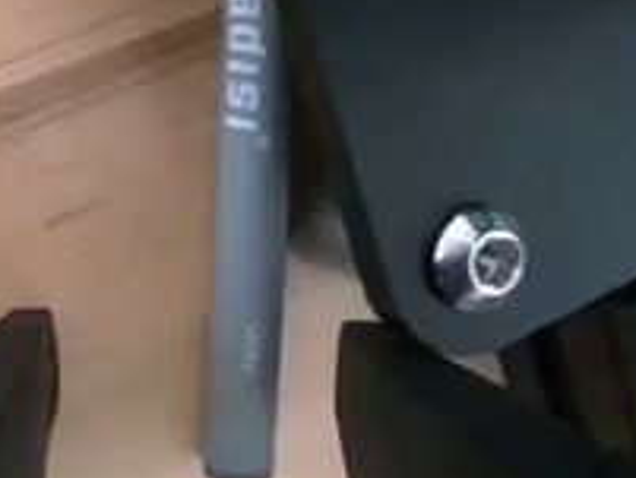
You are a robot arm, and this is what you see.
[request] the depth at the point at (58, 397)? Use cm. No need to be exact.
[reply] 10 cm or so.
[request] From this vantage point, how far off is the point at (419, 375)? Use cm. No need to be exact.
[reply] Around 10 cm.
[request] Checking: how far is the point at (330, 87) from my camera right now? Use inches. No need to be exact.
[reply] The camera is 4 in from the point at (330, 87).
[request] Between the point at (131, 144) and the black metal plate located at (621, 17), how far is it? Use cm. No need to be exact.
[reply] Just about 5 cm.
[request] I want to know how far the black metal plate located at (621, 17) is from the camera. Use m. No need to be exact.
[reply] Around 0.10 m.
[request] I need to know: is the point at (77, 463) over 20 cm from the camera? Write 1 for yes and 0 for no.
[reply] 0
